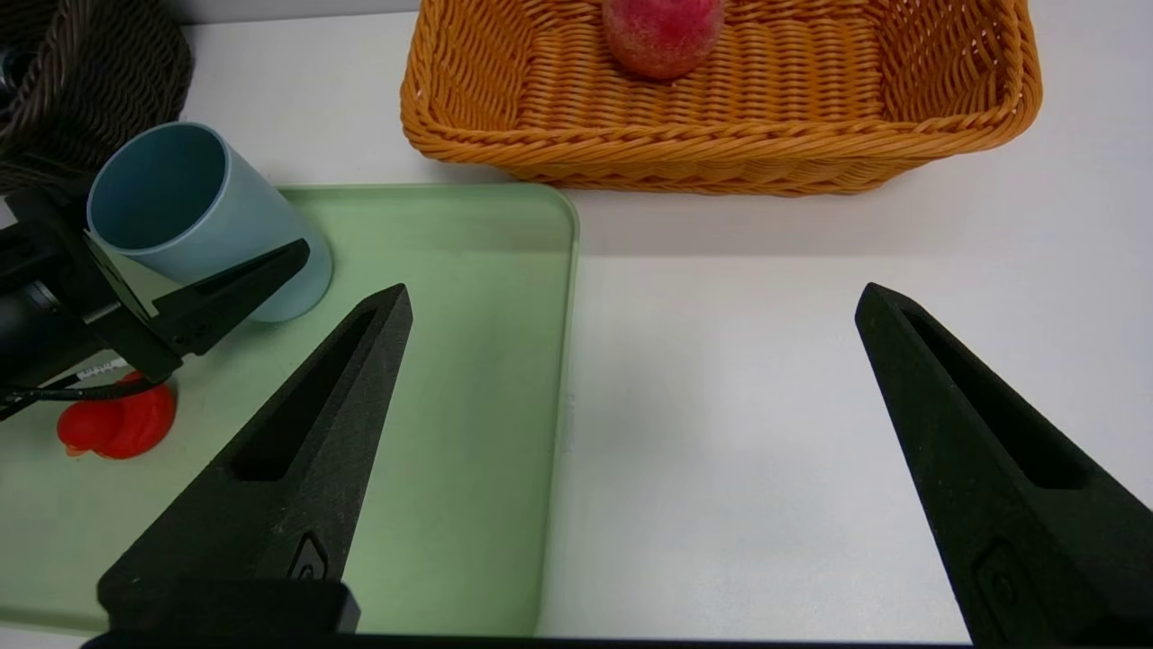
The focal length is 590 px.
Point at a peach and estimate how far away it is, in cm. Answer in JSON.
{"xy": [661, 32], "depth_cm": 32.3}
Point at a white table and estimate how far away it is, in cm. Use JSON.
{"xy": [767, 406], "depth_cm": 30.6}
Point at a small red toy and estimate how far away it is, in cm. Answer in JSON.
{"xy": [118, 422], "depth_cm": 31.8}
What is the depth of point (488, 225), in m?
0.366
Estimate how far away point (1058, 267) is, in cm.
31.2
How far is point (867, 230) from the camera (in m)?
0.335
